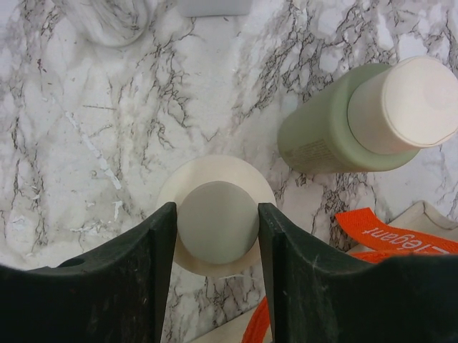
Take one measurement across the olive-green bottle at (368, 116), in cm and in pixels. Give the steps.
Physical size ~ 6.6 cm
Edges: (361, 67), (376, 170)
Size in pixels = sqrt((376 - 361)**2 + (170 - 67)**2) = 104 px
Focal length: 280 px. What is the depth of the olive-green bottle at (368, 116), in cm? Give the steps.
Depth = focal length * physical size / size in pixels = 280 * 6.6 / 104 = 17.8 cm
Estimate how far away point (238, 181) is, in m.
0.149
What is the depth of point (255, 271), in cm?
28.9
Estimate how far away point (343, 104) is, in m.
0.171
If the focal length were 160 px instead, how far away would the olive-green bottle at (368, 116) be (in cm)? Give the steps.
Depth = focal length * physical size / size in pixels = 160 * 6.6 / 104 = 10.2 cm
